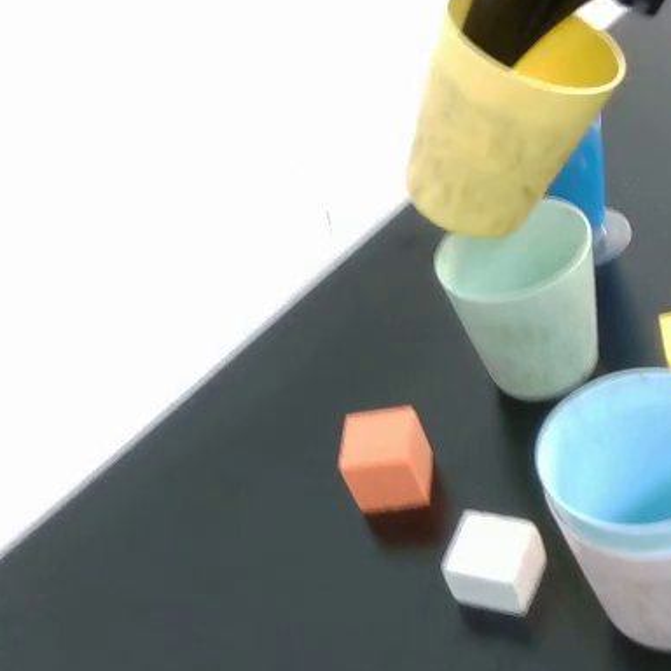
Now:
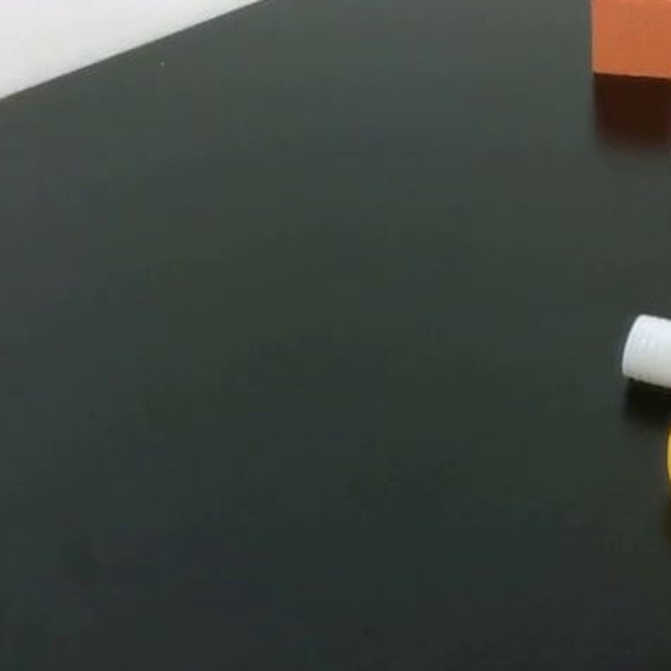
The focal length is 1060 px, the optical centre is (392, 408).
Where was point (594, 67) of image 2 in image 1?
[362, 509]
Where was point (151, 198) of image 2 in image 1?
out of view
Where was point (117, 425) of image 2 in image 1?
out of view
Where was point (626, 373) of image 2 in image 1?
out of view
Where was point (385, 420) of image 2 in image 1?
out of view
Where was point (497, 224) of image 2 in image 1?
out of view
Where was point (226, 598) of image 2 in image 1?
out of view
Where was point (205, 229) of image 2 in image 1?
out of view
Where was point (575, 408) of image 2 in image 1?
out of view
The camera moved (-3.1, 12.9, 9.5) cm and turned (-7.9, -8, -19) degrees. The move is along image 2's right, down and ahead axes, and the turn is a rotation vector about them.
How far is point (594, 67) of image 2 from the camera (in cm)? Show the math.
Same point in image 1: (362, 509)
Lens distortion: small
With the camera's turn undone = (362, 509) rotated by (7.9, 8, 19) degrees = (501, 374)
Disparity in y = 374 − 67 = 307 px
Pixels from centre = 374 − 408 = -34 px
Depth = (focal length × move down − pixels from centre × move ahead) ÷ disparity = (1060 × 12.9 − (-34) × 9.5) ÷ 307 = (13674 − (-323)) ÷ 307 = 13997 ÷ 307 = 45.6 cm
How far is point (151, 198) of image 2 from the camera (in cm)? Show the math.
Same point in image 1: out of view, so can't triangulate
Depth ≈ 45.4 cm
